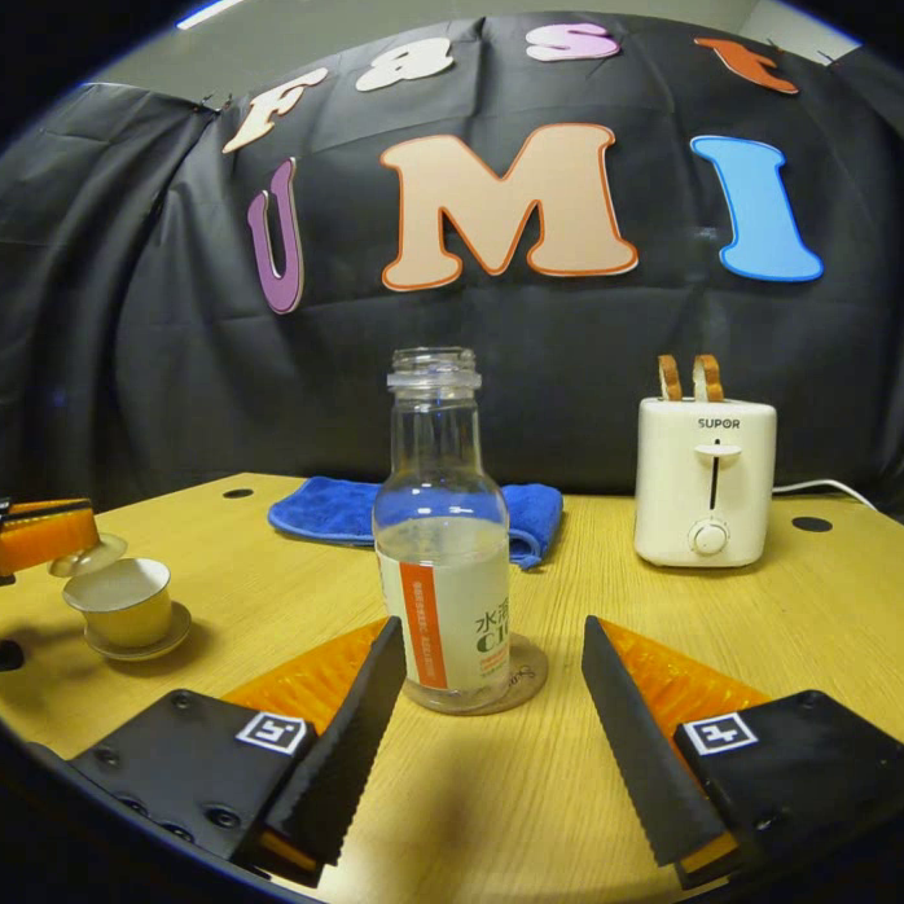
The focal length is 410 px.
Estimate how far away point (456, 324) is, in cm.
58.7
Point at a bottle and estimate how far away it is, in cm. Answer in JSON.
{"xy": [442, 540], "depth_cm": 15.4}
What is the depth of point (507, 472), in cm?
63.0
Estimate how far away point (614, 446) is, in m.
0.57
